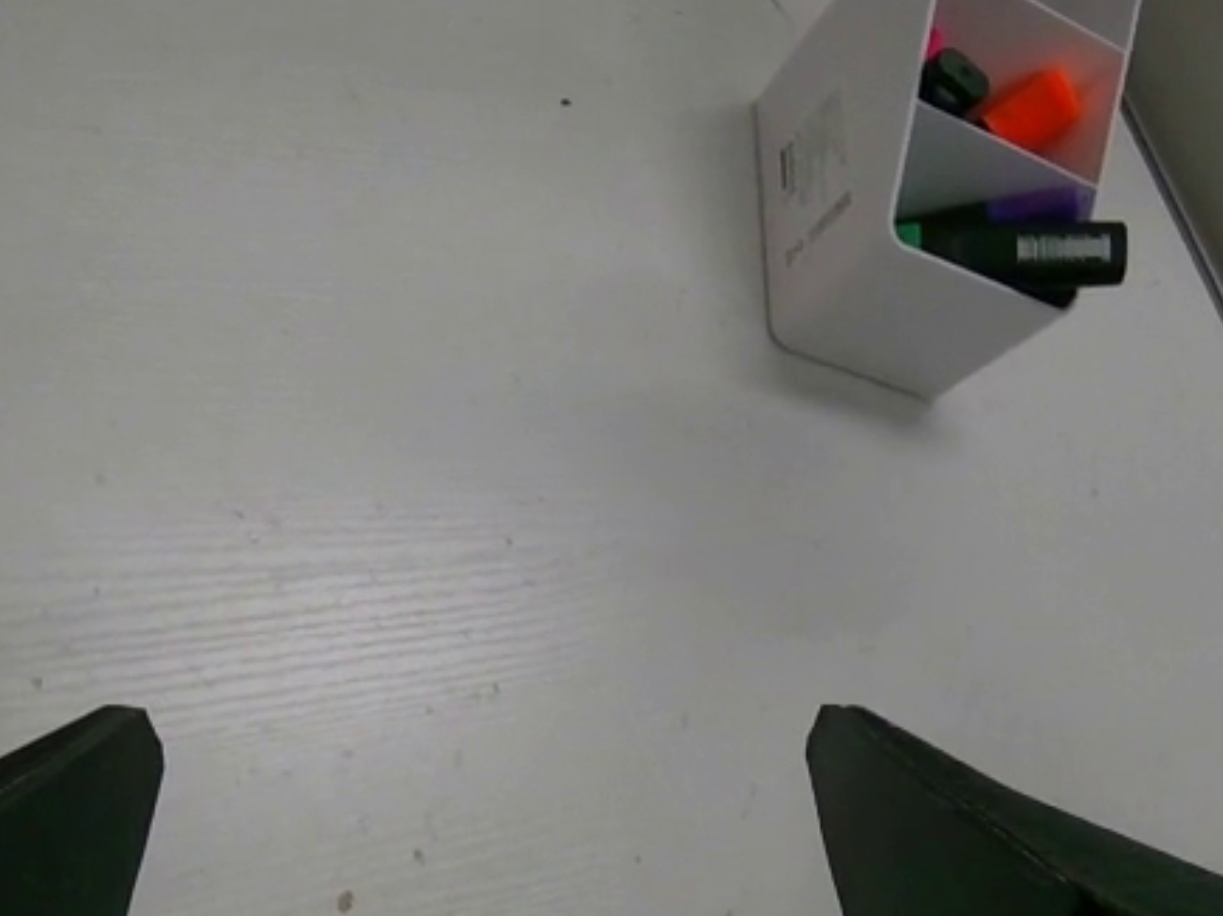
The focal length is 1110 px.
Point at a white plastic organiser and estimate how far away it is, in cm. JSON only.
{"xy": [832, 232], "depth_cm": 41.9}
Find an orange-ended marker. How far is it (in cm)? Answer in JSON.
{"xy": [1038, 111], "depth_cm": 42.9}
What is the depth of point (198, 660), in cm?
30.2
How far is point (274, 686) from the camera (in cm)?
30.9
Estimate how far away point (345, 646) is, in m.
0.322
